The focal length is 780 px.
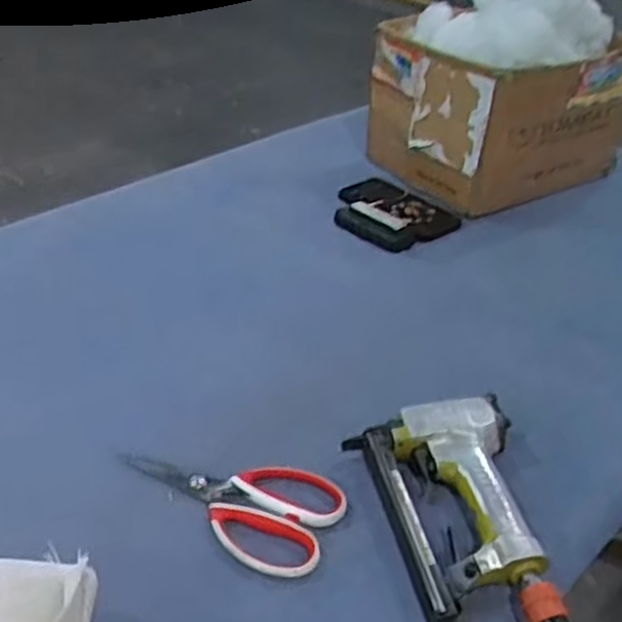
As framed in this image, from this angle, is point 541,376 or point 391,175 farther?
point 391,175

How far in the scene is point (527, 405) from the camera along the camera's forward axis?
703 millimetres

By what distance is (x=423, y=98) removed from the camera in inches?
39.87

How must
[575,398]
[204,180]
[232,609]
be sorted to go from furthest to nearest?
1. [204,180]
2. [575,398]
3. [232,609]

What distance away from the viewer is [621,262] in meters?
0.931

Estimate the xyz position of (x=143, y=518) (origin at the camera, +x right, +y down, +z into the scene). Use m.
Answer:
(-0.128, 0.159, 0.589)

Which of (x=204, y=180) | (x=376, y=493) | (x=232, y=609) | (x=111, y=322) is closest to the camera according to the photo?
(x=232, y=609)

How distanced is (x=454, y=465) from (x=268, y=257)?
374 millimetres

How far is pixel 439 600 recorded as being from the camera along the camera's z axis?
53.4 centimetres

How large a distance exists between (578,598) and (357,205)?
35.22 inches

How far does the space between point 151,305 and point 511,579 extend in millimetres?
481

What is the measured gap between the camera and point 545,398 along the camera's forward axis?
0.708 metres

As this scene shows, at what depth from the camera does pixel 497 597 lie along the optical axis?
564 millimetres

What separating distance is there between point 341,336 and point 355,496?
0.231 meters

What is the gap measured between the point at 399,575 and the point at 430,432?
124mm

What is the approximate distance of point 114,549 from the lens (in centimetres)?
56.5

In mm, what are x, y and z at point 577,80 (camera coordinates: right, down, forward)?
(327, -282, 967)

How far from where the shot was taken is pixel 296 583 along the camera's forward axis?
0.554 meters

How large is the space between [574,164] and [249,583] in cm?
76.9

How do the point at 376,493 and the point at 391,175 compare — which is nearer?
the point at 376,493

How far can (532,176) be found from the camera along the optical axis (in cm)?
104.0

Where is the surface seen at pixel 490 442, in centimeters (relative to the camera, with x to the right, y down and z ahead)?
(15.1, 11.1, 65.3)

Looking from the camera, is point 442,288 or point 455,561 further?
point 442,288
